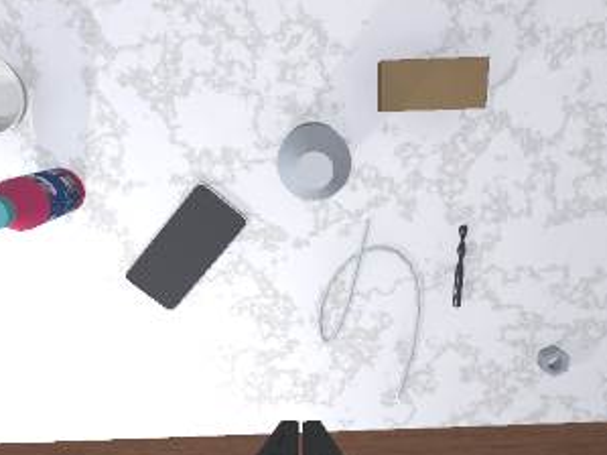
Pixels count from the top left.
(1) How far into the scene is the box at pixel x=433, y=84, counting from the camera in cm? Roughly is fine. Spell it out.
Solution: forty-eight centimetres
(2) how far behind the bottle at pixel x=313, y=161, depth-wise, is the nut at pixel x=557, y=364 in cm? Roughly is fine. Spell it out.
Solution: twenty-one centimetres
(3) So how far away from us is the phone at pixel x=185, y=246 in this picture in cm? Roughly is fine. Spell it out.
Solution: fifty-five centimetres
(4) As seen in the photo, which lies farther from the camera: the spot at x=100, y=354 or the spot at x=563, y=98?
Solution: the spot at x=100, y=354
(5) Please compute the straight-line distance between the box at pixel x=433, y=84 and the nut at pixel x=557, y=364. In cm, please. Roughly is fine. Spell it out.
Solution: thirty-nine centimetres
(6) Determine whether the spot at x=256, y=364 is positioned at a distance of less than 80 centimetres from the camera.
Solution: yes
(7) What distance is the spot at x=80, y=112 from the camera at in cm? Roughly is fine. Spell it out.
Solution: fifty-three centimetres
